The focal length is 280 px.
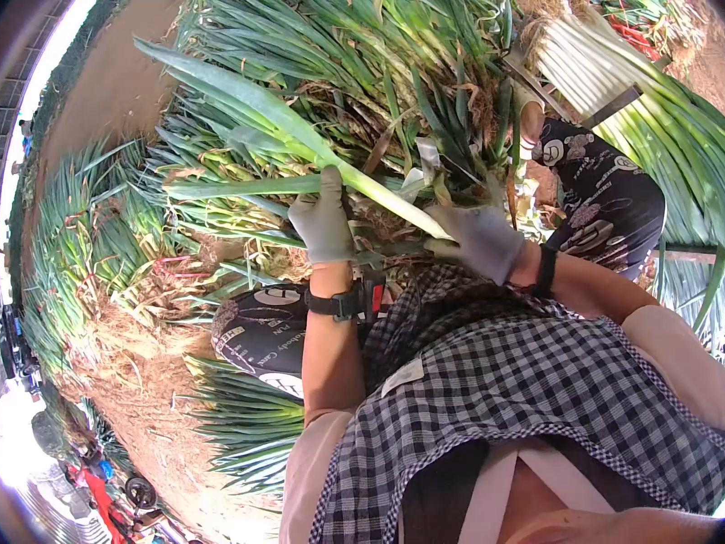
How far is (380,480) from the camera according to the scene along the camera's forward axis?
0.526ft

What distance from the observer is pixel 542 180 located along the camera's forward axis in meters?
0.65

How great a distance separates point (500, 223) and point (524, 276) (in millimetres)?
70

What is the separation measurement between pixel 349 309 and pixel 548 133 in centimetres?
57.1

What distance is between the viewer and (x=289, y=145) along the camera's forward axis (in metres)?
0.32

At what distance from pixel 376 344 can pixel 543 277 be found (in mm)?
277

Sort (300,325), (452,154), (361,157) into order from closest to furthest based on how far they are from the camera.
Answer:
(300,325) → (452,154) → (361,157)

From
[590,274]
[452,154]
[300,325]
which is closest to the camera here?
[590,274]

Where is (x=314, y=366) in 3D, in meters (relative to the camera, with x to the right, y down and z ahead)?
(-0.064, 0.125, 0.349)

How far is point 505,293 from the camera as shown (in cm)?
36.0

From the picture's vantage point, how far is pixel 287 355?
1.290 feet

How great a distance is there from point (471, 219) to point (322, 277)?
7.48 inches

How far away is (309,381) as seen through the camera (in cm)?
35.3

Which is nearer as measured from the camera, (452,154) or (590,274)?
(590,274)

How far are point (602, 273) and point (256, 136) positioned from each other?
20.26 inches

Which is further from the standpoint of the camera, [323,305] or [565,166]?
[565,166]

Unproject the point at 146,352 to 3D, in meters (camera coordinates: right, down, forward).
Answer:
(-1.160, 0.425, 1.107)

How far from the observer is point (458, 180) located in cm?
57.8

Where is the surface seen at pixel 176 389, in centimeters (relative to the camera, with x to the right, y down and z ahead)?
(-93.7, 58.2, 106.9)

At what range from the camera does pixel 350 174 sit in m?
0.32

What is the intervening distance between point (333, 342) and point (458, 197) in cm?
41.8

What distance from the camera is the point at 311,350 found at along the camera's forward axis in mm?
353

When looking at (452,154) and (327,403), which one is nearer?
(327,403)
